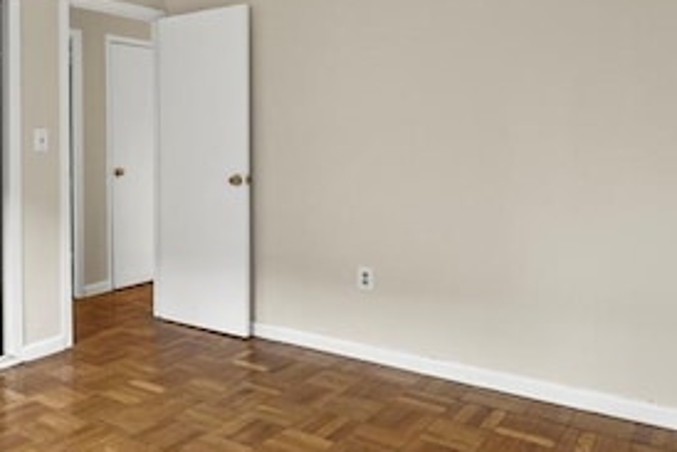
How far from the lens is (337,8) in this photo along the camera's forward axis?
11.1 feet

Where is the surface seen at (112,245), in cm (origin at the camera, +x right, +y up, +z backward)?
(-181, -14, -485)

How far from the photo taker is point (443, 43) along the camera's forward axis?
3.11 meters

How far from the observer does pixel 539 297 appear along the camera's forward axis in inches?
120

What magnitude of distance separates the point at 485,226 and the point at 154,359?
6.12 ft

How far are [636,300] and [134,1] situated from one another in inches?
125

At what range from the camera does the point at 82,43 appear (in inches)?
172

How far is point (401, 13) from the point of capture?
3.20 metres

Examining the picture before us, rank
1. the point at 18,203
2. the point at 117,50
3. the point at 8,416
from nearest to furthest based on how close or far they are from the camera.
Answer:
1. the point at 8,416
2. the point at 18,203
3. the point at 117,50

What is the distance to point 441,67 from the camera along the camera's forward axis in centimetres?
313

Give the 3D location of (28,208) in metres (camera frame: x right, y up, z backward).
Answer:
(-1.69, 0.10, -3.23)

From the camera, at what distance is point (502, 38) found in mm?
2966

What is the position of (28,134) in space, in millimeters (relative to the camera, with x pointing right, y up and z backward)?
(-1689, 499, -3183)

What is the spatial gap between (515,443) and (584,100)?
145cm

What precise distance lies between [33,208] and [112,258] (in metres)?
1.64

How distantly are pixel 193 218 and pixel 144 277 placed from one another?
5.00ft

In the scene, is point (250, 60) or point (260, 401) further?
point (250, 60)

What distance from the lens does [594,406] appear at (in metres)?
2.99

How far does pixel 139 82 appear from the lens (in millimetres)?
4875

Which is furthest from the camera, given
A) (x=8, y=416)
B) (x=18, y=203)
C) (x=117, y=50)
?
(x=117, y=50)

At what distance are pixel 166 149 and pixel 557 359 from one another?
8.23 ft

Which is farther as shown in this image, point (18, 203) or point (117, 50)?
point (117, 50)

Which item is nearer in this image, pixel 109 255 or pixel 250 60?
pixel 250 60
